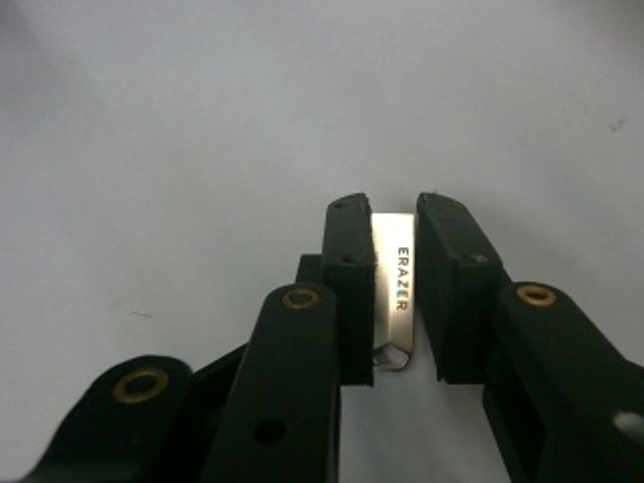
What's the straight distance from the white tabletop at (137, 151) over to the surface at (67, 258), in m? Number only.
0.038
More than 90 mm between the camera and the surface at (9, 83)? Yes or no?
yes
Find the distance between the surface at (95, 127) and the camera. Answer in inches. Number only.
5.8
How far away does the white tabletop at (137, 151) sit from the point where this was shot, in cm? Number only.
14.1
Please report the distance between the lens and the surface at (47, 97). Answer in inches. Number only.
6.2
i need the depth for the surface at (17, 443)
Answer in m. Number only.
0.126
